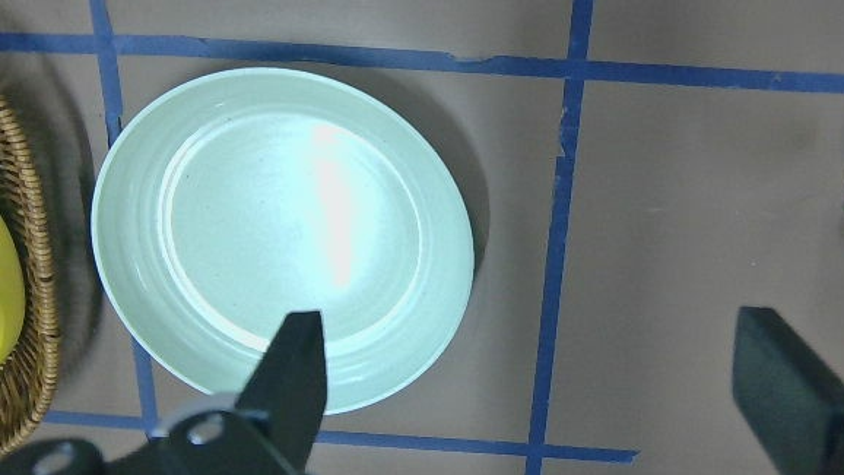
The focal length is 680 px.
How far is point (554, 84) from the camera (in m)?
0.343
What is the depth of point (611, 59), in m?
0.338
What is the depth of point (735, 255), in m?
0.370
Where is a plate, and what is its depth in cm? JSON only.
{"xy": [265, 193], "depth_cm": 36.1}
